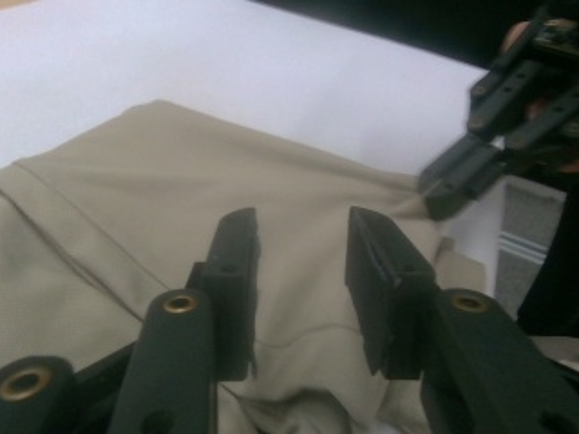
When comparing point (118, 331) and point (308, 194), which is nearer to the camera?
point (118, 331)

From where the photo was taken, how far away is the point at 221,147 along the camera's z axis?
0.826 feet

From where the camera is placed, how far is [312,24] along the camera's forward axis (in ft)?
1.592

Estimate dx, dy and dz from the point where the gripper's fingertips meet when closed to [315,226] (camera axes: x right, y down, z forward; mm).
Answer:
(11, -1, 101)

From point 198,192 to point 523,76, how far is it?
0.178 metres

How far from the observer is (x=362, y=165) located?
26.3cm

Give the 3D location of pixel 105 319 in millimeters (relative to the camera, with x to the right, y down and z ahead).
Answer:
(-74, 41, 152)

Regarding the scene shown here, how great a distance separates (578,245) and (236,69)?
1.131ft

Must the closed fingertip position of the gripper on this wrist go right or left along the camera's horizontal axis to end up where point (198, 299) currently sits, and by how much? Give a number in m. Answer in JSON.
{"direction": "left", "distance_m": 0.019}

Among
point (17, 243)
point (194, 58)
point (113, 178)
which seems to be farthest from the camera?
point (194, 58)

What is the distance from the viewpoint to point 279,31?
45.0cm

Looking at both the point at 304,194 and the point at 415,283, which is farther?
the point at 304,194

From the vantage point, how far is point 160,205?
0.671 ft

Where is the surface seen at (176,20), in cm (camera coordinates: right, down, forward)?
(-12.6, -21.9, 42.7)

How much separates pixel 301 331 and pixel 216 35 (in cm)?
35.6

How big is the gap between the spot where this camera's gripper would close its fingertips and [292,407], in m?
0.065

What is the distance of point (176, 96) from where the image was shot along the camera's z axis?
1.013 ft

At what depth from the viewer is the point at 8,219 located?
17.3 centimetres

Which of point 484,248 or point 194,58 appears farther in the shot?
point 194,58

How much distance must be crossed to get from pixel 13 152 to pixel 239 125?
5.68 inches

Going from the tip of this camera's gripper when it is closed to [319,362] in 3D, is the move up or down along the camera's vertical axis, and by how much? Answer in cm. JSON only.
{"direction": "down", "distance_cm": 4.9}

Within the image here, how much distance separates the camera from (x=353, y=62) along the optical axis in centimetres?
41.6

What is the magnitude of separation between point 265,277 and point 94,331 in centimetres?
7.6

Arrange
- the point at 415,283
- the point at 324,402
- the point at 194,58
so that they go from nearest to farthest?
the point at 415,283, the point at 324,402, the point at 194,58

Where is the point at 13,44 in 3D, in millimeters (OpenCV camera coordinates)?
(-246, -154, 330)

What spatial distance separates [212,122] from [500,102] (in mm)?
172

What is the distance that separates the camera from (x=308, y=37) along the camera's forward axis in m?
0.452
